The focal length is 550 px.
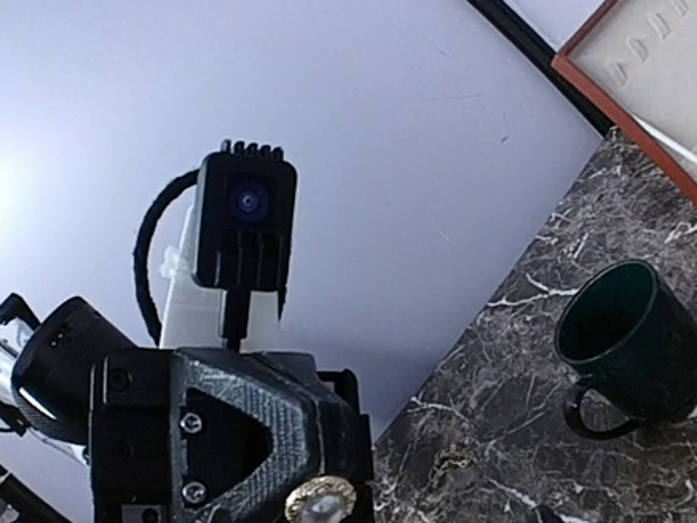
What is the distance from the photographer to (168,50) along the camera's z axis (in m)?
0.694

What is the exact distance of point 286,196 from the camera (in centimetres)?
19.4

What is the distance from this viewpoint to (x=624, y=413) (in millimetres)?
340

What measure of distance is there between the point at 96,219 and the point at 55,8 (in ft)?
1.060

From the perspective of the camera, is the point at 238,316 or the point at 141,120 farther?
the point at 141,120

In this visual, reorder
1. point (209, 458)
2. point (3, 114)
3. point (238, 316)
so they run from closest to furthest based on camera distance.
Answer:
point (209, 458) → point (238, 316) → point (3, 114)

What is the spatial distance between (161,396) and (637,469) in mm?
311

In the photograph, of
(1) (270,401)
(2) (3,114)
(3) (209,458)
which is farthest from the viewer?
(2) (3,114)

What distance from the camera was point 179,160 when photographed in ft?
2.291

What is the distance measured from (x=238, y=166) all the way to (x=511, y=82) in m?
0.712

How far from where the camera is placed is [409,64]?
76.0 centimetres

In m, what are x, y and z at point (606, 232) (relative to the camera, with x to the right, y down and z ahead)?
(0.293, -0.033, 0.574)

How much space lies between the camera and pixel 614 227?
565 millimetres

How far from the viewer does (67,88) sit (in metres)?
0.667

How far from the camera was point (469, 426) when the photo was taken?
0.538 m

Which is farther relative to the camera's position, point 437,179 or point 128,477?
point 437,179

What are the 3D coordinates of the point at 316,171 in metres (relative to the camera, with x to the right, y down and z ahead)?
(-0.043, -0.122, 0.733)

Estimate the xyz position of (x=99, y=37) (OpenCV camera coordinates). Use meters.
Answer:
(-0.353, -0.314, 0.674)

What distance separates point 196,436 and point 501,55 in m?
0.790

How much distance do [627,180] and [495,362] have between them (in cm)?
27.9

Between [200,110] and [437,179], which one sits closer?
[200,110]

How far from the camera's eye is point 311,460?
0.357 ft

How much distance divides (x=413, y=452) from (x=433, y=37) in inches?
22.90
